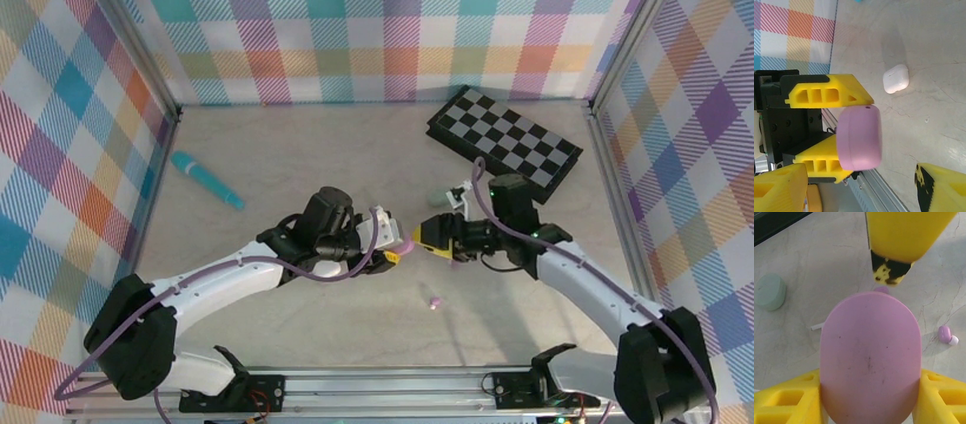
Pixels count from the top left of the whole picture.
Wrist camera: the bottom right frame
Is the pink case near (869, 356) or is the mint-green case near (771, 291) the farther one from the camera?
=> Probably the mint-green case.
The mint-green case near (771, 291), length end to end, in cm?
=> Estimated 6.0 cm.
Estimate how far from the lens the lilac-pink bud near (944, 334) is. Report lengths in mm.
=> It's about 232 mm away.
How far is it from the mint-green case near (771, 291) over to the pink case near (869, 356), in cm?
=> Just about 26.4 cm.
